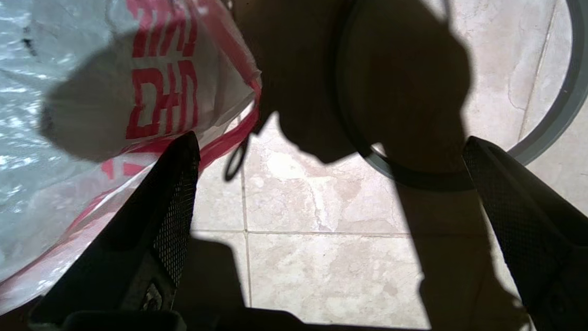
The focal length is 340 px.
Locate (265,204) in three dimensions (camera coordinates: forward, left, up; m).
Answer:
(0.401, 0.033, -0.046)

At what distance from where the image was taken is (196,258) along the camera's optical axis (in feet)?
1.44

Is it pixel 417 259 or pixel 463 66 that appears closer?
pixel 463 66

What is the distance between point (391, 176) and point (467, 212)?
114mm

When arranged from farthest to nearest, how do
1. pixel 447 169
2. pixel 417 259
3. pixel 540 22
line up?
pixel 417 259
pixel 447 169
pixel 540 22

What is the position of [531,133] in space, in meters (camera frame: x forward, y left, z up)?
(0.353, -0.260, 0.035)

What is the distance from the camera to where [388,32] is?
0.32 m

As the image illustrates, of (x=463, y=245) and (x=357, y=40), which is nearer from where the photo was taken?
(x=357, y=40)

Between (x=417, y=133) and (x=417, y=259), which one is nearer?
(x=417, y=133)

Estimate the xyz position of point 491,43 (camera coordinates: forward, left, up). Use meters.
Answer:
(0.317, -0.194, 0.120)

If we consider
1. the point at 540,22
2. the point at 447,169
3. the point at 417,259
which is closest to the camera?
the point at 540,22

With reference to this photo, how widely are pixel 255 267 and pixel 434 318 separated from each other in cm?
26.1

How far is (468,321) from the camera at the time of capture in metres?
0.47

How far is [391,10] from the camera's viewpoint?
1.015 feet

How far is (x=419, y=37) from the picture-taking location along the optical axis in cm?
31.8

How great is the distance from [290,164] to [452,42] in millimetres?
208

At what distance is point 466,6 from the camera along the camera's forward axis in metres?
0.30

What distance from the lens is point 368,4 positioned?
1.010 ft

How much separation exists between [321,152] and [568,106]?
0.26 m

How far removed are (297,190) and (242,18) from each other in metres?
0.19

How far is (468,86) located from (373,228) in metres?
0.19

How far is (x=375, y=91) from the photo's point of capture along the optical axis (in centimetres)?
34.1

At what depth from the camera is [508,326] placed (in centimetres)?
46.7
